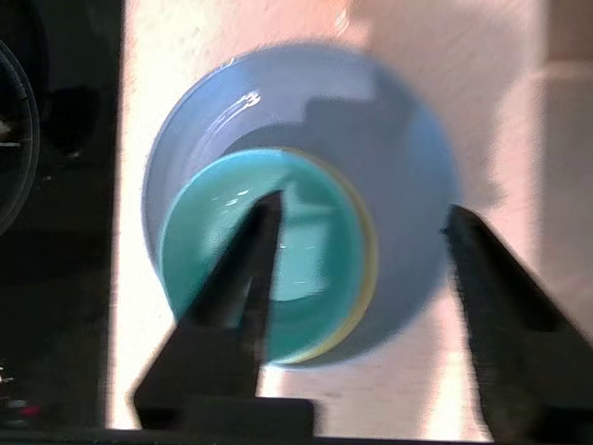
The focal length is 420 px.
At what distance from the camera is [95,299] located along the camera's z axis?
302 mm

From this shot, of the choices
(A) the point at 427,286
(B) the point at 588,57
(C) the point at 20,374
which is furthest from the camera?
(B) the point at 588,57

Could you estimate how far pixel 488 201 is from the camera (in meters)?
0.255

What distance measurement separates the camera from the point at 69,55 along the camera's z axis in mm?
303

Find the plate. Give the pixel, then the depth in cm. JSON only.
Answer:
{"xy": [299, 92], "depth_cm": 27.4}

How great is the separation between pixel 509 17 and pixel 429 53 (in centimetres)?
5.4

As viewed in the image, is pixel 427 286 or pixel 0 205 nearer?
pixel 427 286

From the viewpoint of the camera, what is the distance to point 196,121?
279mm

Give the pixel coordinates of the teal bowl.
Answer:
[312,258]

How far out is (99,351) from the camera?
0.302m

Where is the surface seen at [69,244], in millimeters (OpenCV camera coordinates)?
(-161, 16, 305)

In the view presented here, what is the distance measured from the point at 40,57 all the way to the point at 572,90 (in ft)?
1.652

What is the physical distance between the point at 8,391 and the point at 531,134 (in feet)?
1.323

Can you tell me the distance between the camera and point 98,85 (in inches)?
11.76

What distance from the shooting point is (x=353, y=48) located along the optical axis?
26.9 cm

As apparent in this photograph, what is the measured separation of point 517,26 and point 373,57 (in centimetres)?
9.2

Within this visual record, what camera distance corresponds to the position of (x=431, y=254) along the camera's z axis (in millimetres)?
248

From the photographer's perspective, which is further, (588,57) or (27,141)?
(588,57)

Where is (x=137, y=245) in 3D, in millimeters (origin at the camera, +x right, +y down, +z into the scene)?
(-109, 16, 295)
